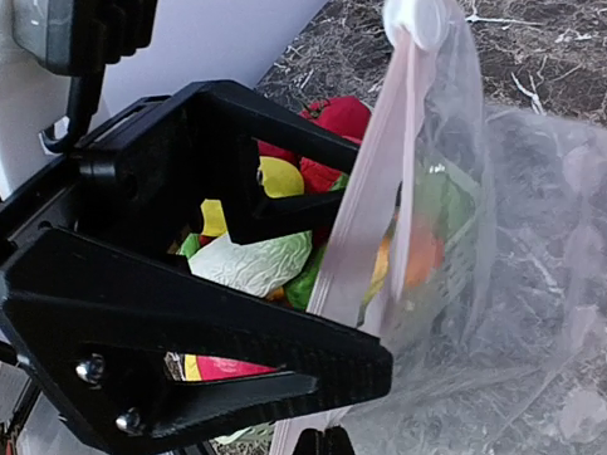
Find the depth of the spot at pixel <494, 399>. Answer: It's 29.1cm away.
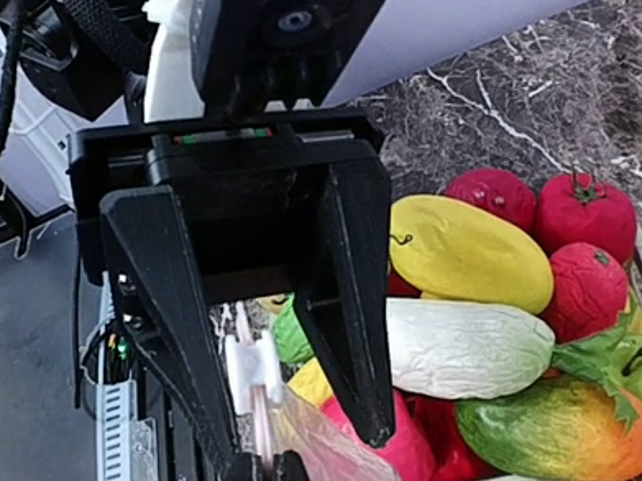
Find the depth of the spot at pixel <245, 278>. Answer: It's 19.3cm away.
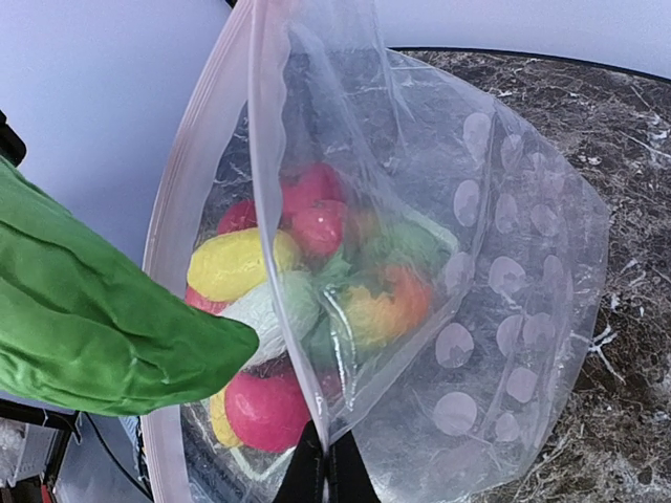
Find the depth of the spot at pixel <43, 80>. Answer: It's 43.7cm away.
